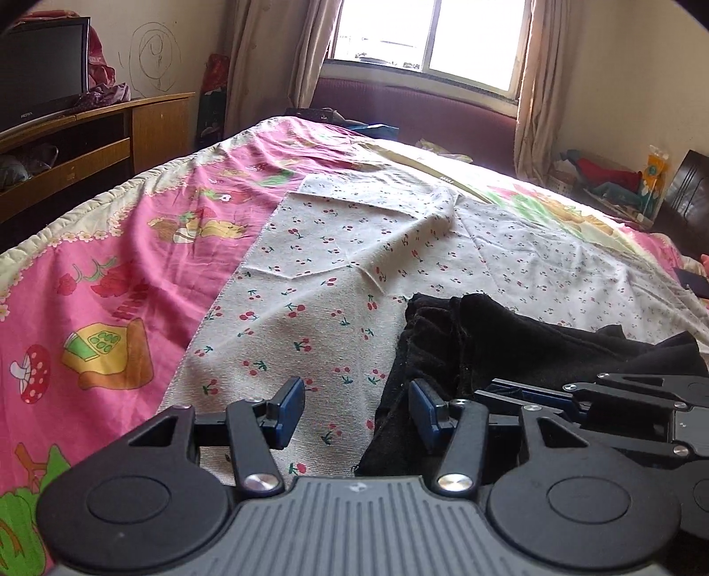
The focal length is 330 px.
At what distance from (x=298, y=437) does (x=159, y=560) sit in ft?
0.469

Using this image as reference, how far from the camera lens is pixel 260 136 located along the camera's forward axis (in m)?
0.870

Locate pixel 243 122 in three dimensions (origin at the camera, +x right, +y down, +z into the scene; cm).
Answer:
(-74.5, -121.5, 182.7)

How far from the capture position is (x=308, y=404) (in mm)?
191

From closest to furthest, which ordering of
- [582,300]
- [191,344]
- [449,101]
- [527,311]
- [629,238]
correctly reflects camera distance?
[191,344] → [527,311] → [582,300] → [629,238] → [449,101]

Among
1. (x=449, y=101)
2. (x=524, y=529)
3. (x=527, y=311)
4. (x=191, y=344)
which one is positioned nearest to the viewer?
(x=524, y=529)

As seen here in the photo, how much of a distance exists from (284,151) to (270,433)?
81.8 centimetres

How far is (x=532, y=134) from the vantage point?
1.747 m

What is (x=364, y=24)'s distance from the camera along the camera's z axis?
171.3 cm

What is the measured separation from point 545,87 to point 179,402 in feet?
7.992

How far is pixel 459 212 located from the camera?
570mm

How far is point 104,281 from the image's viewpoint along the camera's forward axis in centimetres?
25.1

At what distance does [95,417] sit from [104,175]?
975 mm

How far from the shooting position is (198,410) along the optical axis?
6.60 inches

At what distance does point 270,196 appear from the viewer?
45.0cm

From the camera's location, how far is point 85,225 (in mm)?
321

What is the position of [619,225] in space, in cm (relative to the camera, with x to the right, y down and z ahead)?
(107.4, -34.5, 102.2)

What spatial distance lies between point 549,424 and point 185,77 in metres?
2.318

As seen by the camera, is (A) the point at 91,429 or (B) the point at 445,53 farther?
(B) the point at 445,53

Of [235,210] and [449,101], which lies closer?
[235,210]

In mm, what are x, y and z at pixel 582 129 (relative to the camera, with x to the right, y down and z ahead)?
(1591, -1272, 1692)

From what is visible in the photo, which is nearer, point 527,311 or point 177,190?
point 527,311

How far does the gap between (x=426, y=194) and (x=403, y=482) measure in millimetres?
613
